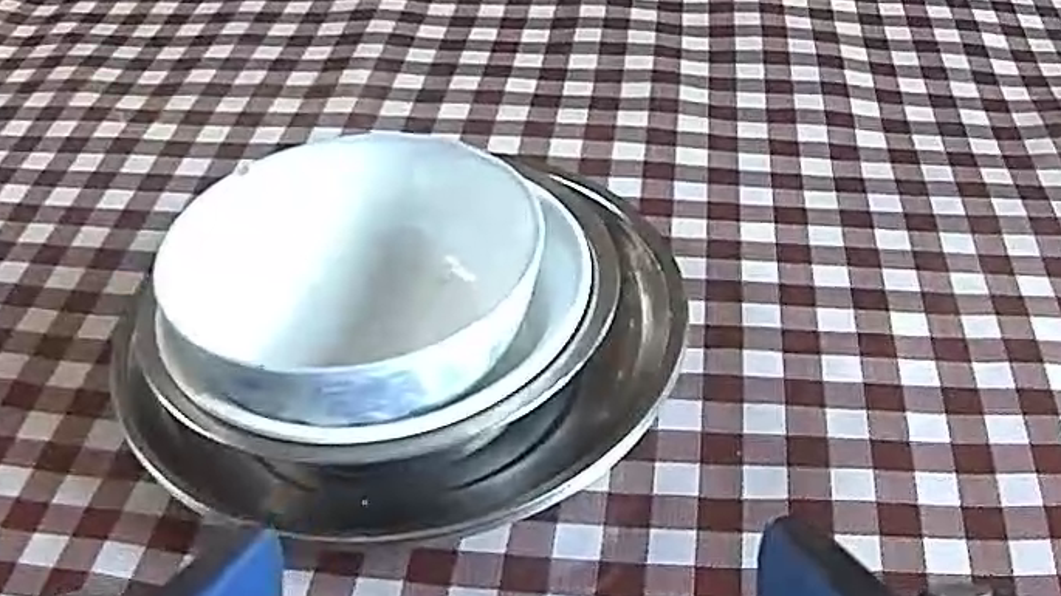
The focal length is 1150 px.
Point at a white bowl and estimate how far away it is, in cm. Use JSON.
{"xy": [344, 280], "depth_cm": 40.6}
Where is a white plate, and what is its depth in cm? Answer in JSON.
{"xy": [569, 274], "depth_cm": 38.5}
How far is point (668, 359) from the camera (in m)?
0.388
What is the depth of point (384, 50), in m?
0.647
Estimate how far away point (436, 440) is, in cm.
34.2
